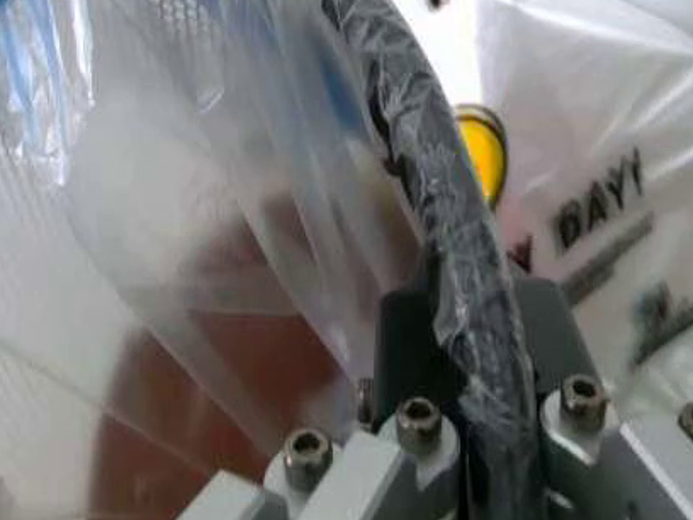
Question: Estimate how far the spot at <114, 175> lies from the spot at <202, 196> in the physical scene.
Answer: I get 28 millimeters.

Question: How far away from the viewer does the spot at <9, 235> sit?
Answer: Depth: 188 millimeters.

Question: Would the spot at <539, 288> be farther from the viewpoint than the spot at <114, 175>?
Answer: No

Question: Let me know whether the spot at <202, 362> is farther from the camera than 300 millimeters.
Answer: No

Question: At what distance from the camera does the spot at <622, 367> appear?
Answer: The spot at <622, 367> sits about 316 millimeters away.

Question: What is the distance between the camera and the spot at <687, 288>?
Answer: Estimated at 299 millimeters.

